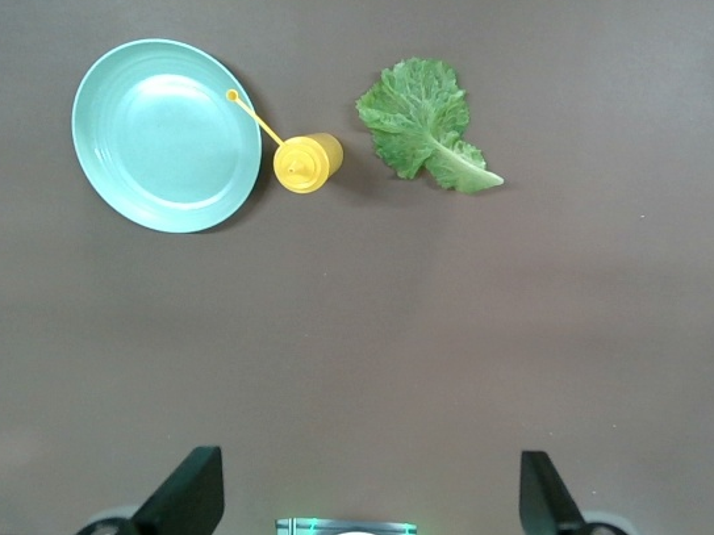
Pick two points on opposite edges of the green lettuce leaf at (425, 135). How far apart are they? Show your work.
Physical span ≈ 14.1 cm
Edges: (395, 66), (449, 188)
Span in pixels = sqrt((449 - 395)^2 + (188 - 66)^2) = 133 px
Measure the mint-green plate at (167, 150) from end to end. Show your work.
Physical span ≈ 19.9 cm
Edges: (136, 42), (196, 230)
Span in pixels = sqrt((196 - 136)^2 + (230 - 42)^2) = 197 px
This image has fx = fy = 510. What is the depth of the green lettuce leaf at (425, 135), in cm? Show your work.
Distance from the camera = focal length * physical span / span in pixels = 510 * 14.1 / 133 = 54.1 cm
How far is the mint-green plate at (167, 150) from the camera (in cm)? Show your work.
Distance from the camera = focal length * physical span / span in pixels = 510 * 19.9 / 197 = 51.5 cm
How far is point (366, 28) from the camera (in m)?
0.53
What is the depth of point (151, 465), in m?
0.68
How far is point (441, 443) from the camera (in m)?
0.68
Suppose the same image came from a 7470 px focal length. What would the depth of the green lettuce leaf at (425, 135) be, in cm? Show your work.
Distance from the camera = focal length * physical span / span in pixels = 7470 * 14.1 / 133 = 791.9 cm
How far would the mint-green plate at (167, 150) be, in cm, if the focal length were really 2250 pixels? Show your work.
Distance from the camera = focal length * physical span / span in pixels = 2250 * 19.9 / 197 = 227.3 cm
